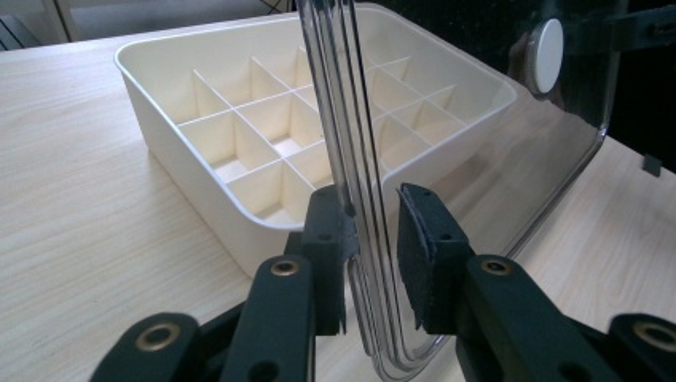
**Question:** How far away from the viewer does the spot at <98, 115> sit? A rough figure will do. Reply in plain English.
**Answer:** The spot at <98, 115> appears at a camera distance of 30 centimeters.

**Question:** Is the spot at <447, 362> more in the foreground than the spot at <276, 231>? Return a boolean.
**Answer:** False

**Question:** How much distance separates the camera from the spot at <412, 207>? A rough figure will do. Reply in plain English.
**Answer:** The depth at the spot at <412, 207> is 9 centimeters.

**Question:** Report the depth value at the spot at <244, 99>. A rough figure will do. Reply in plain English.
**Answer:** From where the picture was taken, the spot at <244, 99> is about 33 centimeters away.

